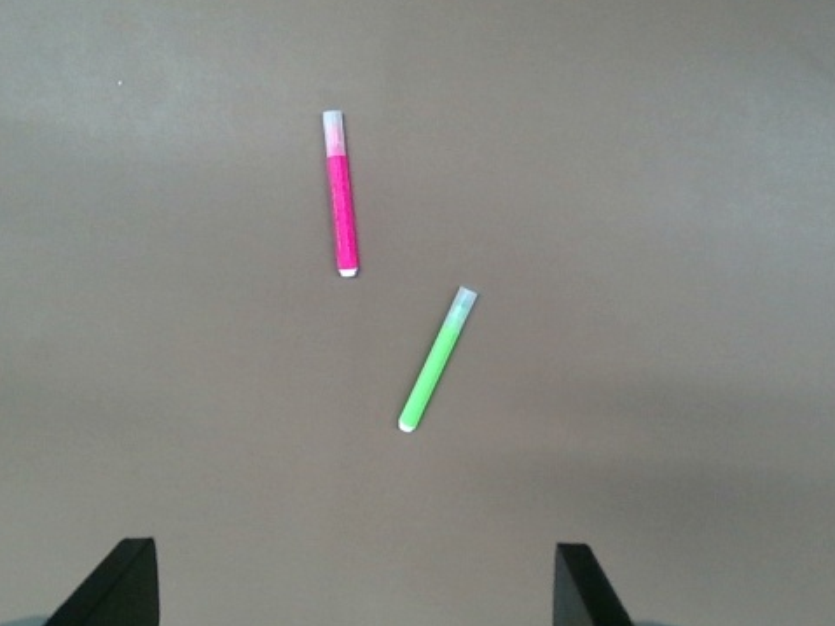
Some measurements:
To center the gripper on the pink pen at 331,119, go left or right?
left
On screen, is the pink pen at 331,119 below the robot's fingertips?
no
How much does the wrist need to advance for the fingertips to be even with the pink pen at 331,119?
0.395 metres
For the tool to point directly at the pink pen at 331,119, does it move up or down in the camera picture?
up
